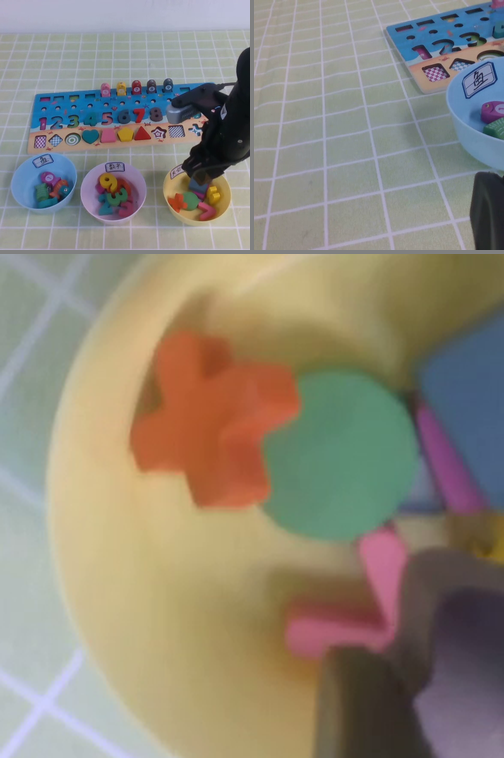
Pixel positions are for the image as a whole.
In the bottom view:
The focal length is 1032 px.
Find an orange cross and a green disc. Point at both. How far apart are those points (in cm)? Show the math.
Orange cross: at (209, 422), depth ≈ 20.4 cm
Green disc: at (342, 452), depth ≈ 21.0 cm
Difference in the image plane ≈ 2.8 cm
Depth difference = 21.0 − 20.4 = 0.6 cm
Straight-line distance = √(difference in the image plane² + depth difference²) = √(2.8² + 0.6²) = 2.9 cm
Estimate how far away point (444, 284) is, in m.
0.210
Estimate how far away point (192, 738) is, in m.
0.204
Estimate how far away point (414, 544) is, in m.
0.227
